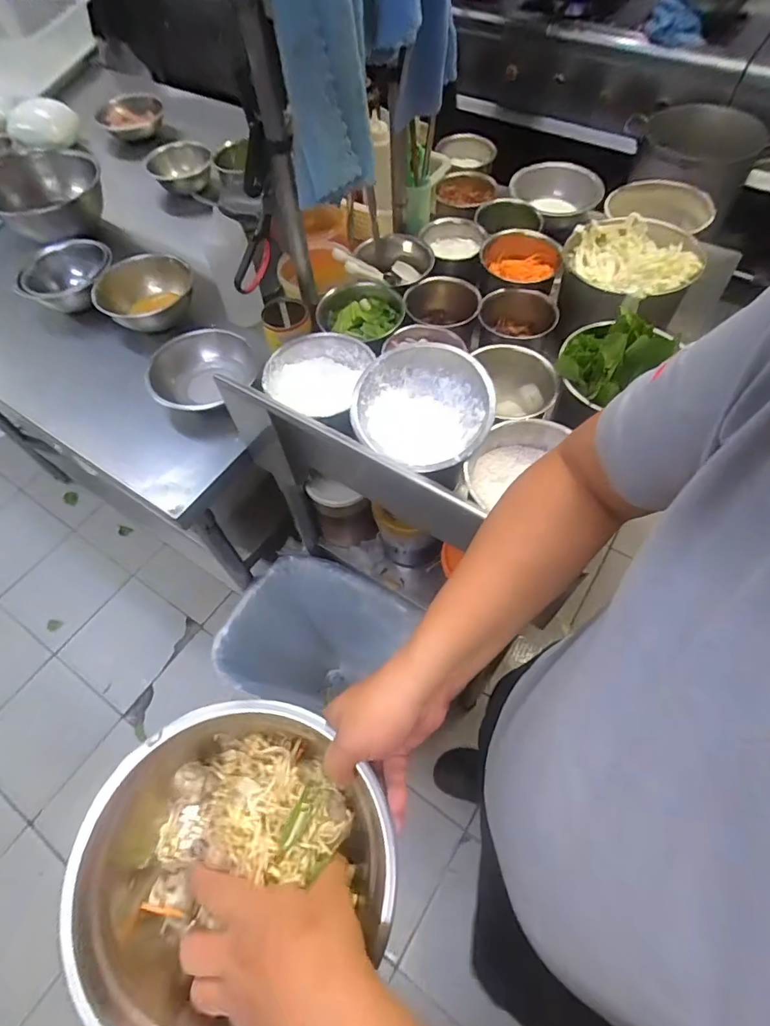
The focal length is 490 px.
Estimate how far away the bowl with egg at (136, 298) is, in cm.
87.2
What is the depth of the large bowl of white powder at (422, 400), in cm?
61.8
